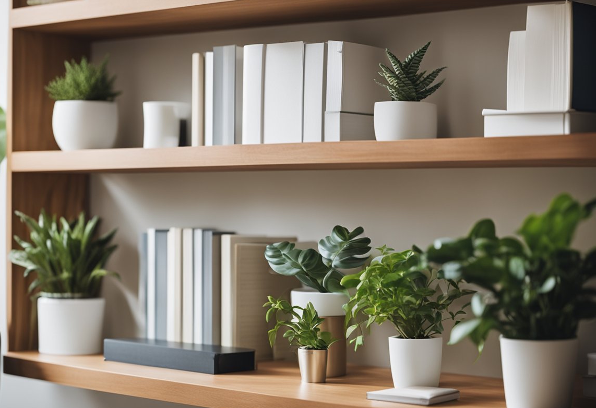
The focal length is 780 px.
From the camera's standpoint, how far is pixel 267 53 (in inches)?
66.2

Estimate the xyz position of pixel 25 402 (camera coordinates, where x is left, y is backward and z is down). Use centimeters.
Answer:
(79, -225, 57)

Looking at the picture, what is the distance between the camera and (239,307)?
1.80 metres

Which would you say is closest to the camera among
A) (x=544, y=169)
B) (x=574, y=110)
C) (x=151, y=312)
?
(x=574, y=110)

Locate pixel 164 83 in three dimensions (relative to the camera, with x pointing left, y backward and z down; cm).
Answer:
(36, -210, -32)

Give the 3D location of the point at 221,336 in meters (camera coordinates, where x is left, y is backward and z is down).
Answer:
(0.18, -1.84, 0.31)

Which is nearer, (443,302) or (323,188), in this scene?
(443,302)

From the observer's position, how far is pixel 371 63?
5.50ft

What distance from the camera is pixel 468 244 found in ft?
4.09

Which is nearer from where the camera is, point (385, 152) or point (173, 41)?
point (385, 152)

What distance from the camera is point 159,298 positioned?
1941mm

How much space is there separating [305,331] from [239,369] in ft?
0.75

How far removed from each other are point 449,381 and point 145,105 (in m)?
0.95

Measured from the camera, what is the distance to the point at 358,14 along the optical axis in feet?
5.77

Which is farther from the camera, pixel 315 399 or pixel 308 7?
pixel 308 7

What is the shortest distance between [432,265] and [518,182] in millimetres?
250

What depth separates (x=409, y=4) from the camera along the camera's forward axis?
1.67 metres

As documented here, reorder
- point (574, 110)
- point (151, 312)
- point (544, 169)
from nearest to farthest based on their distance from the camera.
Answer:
point (574, 110) → point (544, 169) → point (151, 312)

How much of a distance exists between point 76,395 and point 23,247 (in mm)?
461

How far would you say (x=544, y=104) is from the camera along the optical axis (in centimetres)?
140

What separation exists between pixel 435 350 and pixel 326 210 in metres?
0.49

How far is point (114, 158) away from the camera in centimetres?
182

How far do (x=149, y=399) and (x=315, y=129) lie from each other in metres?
0.91
